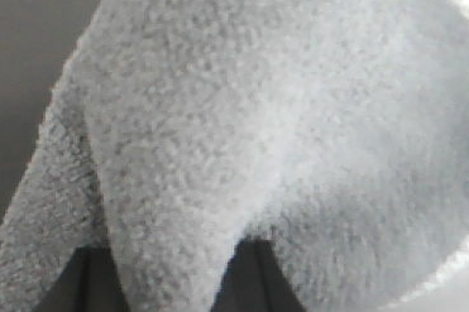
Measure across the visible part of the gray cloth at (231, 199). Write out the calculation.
True span ≈ 7.7 cm
Endpoints: (78, 42), (335, 306)
Apparent span = √((335 − 78)² + (306 − 42)²) = 368 px
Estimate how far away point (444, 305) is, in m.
0.32
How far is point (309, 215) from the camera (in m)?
0.13
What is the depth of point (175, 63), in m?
0.10
